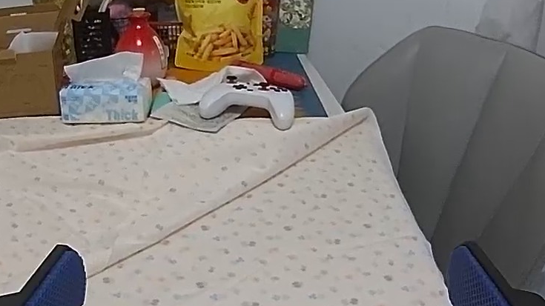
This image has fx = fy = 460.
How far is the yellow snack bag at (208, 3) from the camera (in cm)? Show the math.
Actual span ≈ 18.3 cm
Opposite edges: (176, 3), (262, 4)
Span in the image = √((262 − 176)² + (4 − 3)²) = 86 px
Depth = focal length × actual span / span in the image = 460 × 18.3 / 86 = 97.9 cm
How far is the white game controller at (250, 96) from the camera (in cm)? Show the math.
Actual span ≈ 14.3 cm
Opposite edges: (208, 90), (293, 103)
Span in the image = √((293 − 208)² + (103 − 90)²) = 86 px
Depth = focal length × actual span / span in the image = 460 × 14.3 / 86 = 76.5 cm
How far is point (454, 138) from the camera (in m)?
0.76
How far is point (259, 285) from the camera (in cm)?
41.0
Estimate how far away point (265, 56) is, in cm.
110.0
